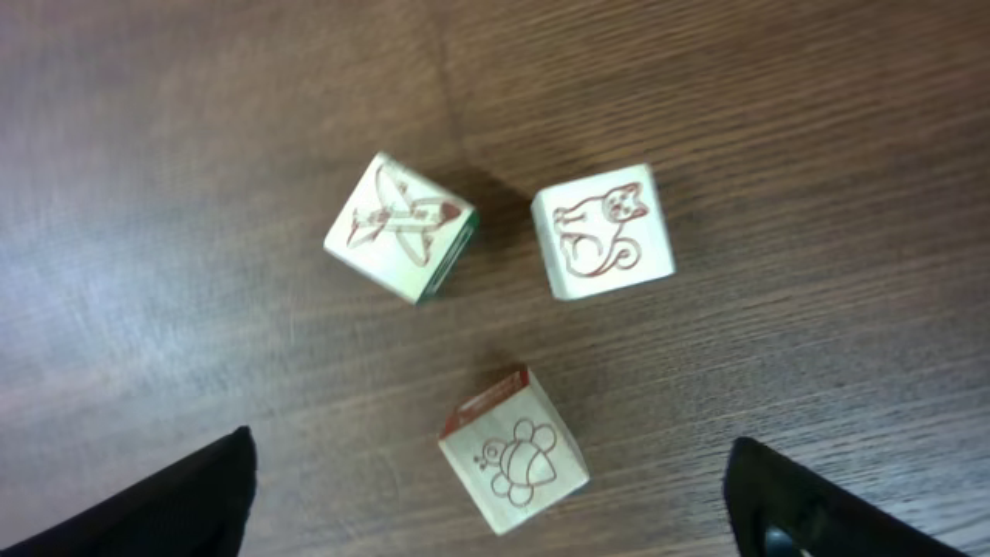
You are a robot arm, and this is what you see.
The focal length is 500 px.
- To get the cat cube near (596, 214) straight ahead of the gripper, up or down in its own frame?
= up
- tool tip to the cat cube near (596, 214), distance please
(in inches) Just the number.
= 2.7
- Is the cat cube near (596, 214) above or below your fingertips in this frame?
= above
